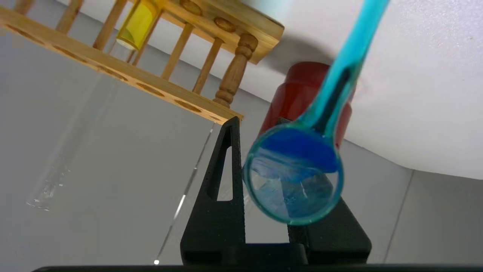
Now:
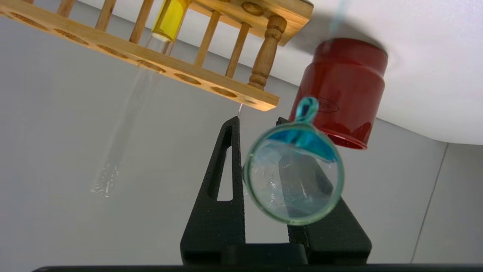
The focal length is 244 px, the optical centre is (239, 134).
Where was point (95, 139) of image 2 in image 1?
[56, 143]
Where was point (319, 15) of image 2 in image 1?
[289, 37]
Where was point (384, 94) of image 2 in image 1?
[351, 119]
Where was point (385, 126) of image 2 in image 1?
[353, 149]
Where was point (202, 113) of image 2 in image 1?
[174, 124]
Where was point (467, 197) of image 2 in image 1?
[430, 223]
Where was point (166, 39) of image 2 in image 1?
[132, 47]
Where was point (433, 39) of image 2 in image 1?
[395, 71]
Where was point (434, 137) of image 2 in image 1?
[402, 163]
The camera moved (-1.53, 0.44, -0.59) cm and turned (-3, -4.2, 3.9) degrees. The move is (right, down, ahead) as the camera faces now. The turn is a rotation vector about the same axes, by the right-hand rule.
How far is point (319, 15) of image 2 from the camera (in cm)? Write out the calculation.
Match in image 1: (289, 37)
Lens distortion: small
Without the rotation = (289, 37) rotated by (3, 4.2, -3.9) degrees = (302, 16)
Parallax in x = 302 − 319 = -17 px
Pixels from centre = 302 − 239 = 63 px
Depth = (focal length × move right − pixels from centre × move ahead) ÷ parallax = (244 × (-1.53) − 63 × (-0.59)) ÷ (-17) = (-373.32 − (-37.17)) ÷ (-17) = -336.15 ÷ (-17) = 19.8 cm
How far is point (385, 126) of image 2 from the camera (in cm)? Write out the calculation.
Match in image 1: (353, 149)
Lens distortion: small
Without the rotation = (353, 149) rotated by (3, 4.2, -3.9) degrees = (376, 128)
Parallax in x = 376 − 385 = -9 px, too small to triangulate
Depth ≈ 45.7 cm
